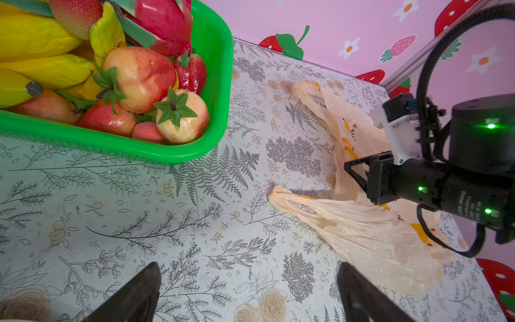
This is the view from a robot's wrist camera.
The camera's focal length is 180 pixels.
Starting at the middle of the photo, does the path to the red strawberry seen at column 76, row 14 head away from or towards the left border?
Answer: towards
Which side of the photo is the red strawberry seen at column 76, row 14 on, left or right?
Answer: left
